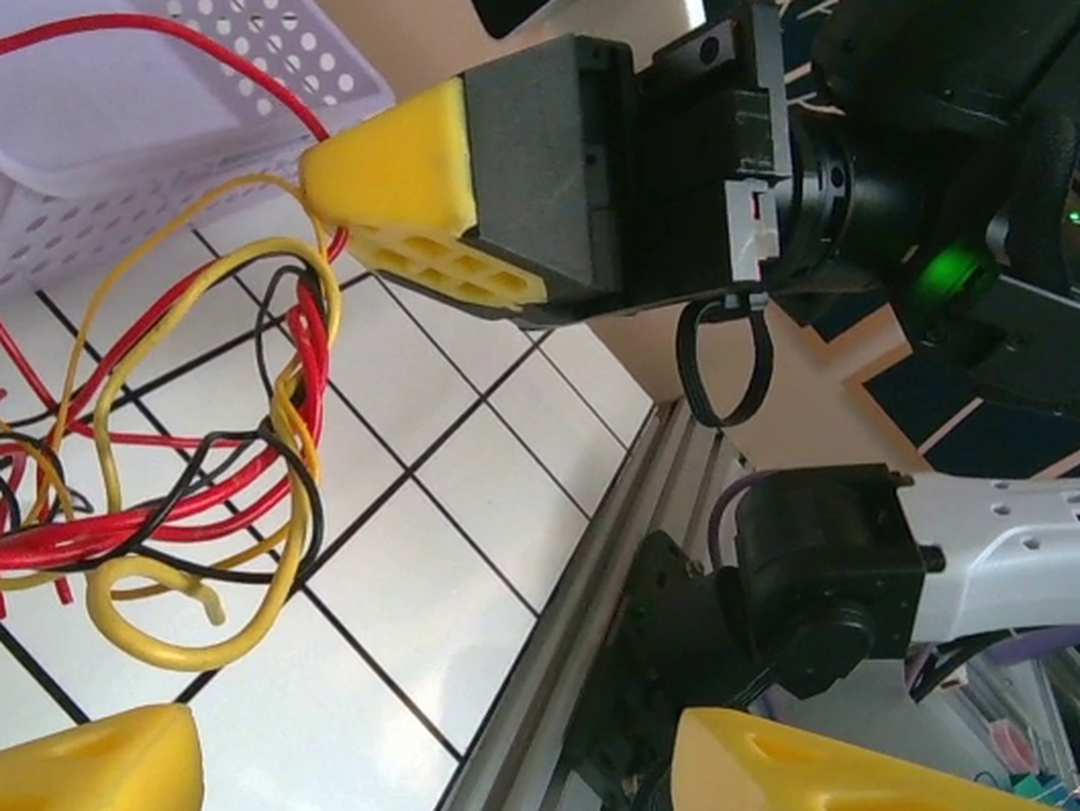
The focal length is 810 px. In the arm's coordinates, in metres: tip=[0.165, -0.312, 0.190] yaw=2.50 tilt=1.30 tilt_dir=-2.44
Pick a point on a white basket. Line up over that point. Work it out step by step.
White basket: at (94, 131)
Going straight down, the gripper lands: below the picture
Offset right in the picture ≈ -0.076 m
Offset up in the picture ≈ 0.336 m
Picture right, in the arm's axes = (cos(yaw), sin(yaw)) = (cos(2.50), sin(2.50)) = (-0.801, 0.598)
Picture up, in the arm's axes = (-sin(yaw), cos(yaw)) = (-0.598, -0.801)
Move = offset right × picture right + offset up × picture up = -0.076 × (-0.801, 0.598) + 0.336 × (-0.598, -0.801) = (-0.140, -0.315) m
Target = tip + move = (0.165, -0.312) + (-0.140, -0.315) = (0.025, -0.627) m
Distance to move = √((-0.140)² + (-0.315)²) = 0.345 m
Lined up before the move (within 0.02 m)? 0.345 ≥ 0.02, so no
